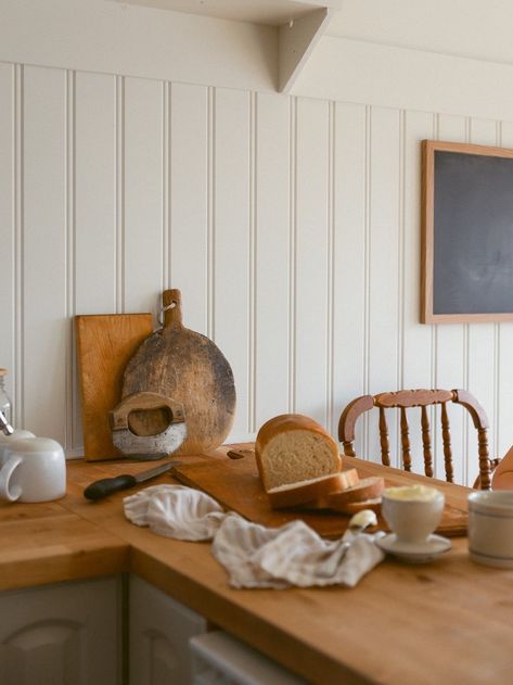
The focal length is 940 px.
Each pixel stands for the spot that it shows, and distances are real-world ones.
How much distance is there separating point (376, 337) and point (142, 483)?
981mm

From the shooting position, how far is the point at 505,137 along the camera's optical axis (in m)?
2.77

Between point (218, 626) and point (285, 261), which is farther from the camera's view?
point (285, 261)

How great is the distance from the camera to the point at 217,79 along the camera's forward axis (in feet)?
7.52

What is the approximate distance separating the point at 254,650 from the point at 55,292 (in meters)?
1.19

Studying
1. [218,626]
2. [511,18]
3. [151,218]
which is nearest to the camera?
[218,626]

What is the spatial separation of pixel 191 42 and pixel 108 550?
1.34 metres

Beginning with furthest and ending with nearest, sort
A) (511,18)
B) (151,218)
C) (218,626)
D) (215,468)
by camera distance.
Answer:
(511,18)
(151,218)
(215,468)
(218,626)

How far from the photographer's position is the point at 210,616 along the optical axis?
1.19 metres

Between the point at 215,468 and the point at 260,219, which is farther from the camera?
the point at 260,219

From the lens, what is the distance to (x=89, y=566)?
1381 mm

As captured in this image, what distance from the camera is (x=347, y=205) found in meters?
2.51

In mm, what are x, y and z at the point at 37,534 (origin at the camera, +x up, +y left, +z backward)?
(-298, 340, -1452)

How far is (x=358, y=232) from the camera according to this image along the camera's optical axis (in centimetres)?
253

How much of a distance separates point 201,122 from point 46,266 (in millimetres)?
529

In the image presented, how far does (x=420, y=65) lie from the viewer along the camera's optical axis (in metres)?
2.60

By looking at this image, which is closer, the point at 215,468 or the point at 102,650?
the point at 102,650

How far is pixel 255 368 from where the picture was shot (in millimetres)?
2396

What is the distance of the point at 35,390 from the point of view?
212 centimetres

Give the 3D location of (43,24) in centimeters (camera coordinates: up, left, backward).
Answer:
(70, 47, -208)

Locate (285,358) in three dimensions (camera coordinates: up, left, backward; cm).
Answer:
(-4, -8, -244)

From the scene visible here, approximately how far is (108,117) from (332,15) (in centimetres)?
57

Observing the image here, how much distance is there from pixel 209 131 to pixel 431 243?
0.72 meters
